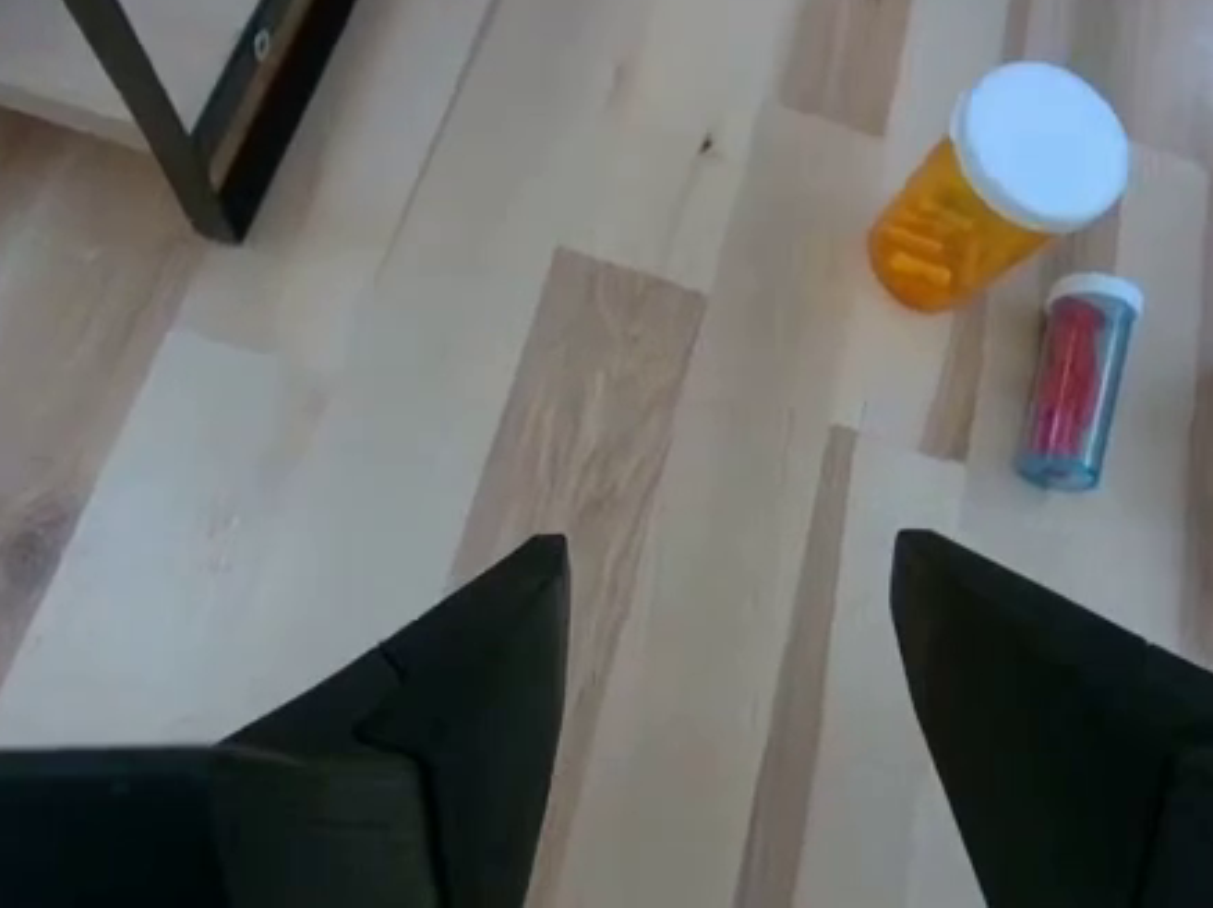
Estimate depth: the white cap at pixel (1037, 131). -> 22.3cm.
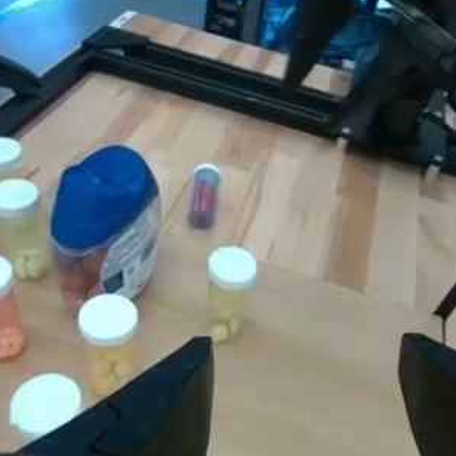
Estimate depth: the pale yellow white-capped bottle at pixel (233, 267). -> 26.8cm.
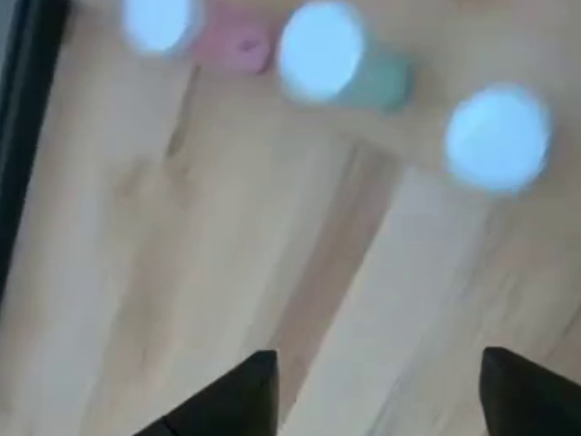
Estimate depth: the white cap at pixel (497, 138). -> 14.2cm.
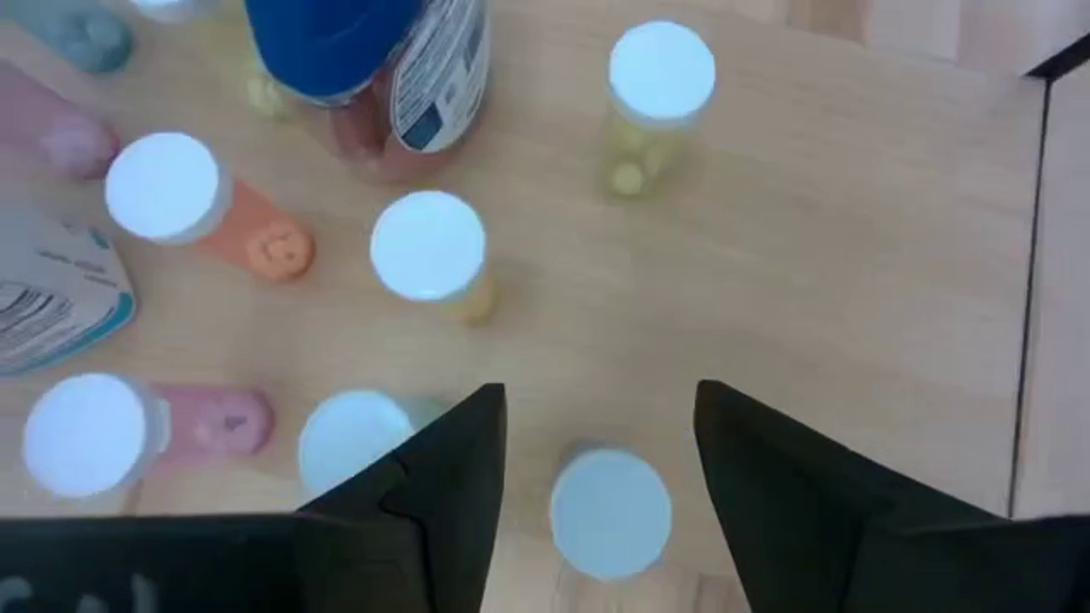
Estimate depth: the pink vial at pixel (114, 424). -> 11.9cm.
